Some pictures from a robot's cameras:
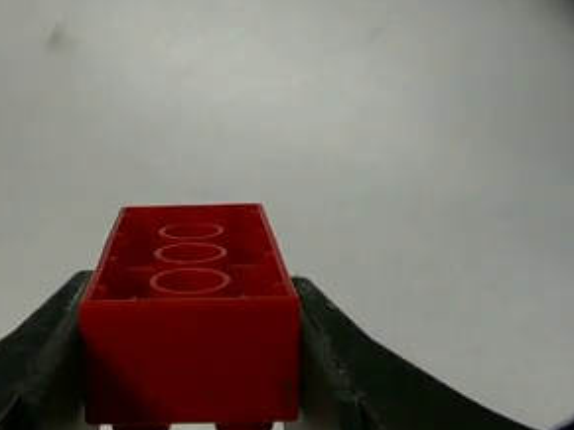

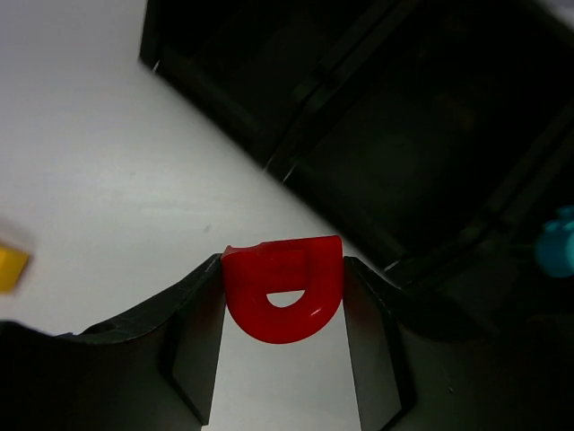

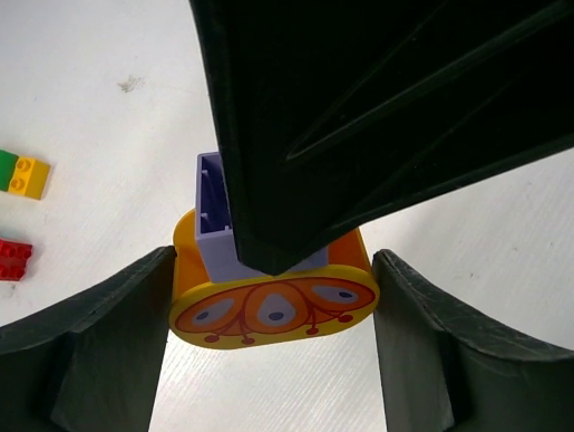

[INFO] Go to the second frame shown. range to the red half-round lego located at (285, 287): 13.8 cm
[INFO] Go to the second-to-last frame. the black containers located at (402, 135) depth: 26.5 cm
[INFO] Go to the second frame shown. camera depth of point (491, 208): 18.5 cm
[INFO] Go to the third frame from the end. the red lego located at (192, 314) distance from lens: 11.1 cm
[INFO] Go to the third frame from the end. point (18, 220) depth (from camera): 33.7 cm
